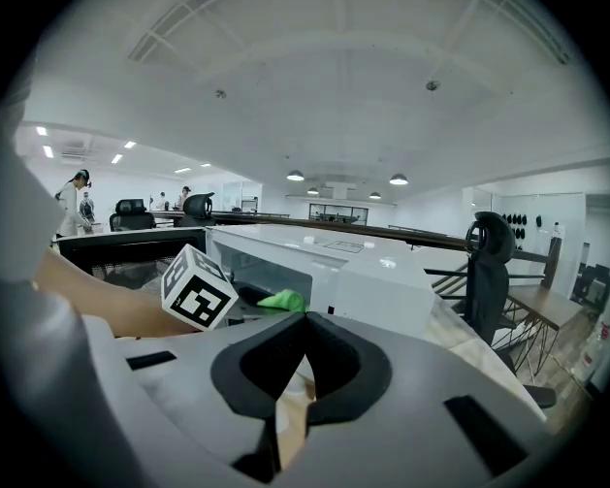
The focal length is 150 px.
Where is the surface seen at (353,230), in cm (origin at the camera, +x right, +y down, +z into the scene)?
(27.8, -7.7, 81.2)

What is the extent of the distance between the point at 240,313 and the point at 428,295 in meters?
0.22

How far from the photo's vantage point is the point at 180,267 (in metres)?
0.14

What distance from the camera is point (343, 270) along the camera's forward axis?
0.416 ft

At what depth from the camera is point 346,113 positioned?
8.772 feet

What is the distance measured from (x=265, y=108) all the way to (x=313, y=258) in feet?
12.43

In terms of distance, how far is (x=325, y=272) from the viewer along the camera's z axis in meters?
0.17

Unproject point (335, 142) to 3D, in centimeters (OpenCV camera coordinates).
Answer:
(89.8, -303.4, 378.9)

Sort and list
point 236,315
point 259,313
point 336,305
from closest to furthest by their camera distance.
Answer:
point 336,305 → point 236,315 → point 259,313

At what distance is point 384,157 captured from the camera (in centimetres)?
401.0

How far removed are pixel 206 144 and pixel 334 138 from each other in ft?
11.15

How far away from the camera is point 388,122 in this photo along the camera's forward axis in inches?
102.48

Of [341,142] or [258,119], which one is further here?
[341,142]

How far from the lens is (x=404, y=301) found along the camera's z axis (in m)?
0.10

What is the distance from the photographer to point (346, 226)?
82.8 cm

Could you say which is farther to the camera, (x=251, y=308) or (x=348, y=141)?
(x=348, y=141)

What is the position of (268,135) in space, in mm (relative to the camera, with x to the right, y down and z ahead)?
(-988, -2904, 3315)

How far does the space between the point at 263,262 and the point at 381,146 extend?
15.967ft

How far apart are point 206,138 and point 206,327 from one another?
4.07m

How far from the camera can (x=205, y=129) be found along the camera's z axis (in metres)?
2.29

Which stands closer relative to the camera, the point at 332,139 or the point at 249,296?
the point at 249,296

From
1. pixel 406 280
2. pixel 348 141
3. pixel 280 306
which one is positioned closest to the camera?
pixel 406 280

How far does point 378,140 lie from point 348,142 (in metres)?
0.87
